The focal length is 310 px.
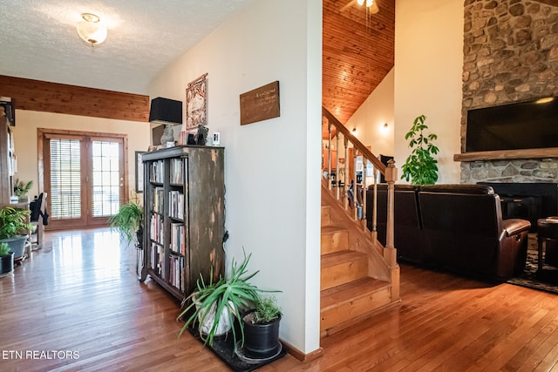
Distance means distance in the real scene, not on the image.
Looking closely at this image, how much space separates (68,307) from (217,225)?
1456 millimetres

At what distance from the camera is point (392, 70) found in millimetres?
8727

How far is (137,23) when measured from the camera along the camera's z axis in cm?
266

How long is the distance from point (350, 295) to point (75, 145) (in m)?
6.76

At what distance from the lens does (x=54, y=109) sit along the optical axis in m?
6.29

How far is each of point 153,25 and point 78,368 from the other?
2593mm

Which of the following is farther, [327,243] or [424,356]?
[327,243]

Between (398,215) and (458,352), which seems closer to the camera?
(458,352)

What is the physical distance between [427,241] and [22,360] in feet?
12.1

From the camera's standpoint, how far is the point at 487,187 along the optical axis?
3.03 metres

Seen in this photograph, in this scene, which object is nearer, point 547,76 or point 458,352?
point 458,352

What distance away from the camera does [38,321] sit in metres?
2.41

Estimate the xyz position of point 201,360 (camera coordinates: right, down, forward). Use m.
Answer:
(-0.47, 1.06, 1.91)

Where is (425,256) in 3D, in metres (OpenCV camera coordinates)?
(1.69, 0.82, 3.65)

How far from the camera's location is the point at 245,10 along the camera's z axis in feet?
7.84

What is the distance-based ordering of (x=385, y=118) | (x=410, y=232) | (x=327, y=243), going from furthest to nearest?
1. (x=385, y=118)
2. (x=410, y=232)
3. (x=327, y=243)

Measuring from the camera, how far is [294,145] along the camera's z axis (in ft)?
6.47

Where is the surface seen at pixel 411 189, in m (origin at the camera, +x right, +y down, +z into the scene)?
(1.51, 0.04, 3.60)

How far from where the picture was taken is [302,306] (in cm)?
194

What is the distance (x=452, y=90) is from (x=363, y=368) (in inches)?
224

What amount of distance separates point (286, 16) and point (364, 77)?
274 inches

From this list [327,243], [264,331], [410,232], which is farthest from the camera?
[410,232]

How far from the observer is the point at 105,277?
3445mm
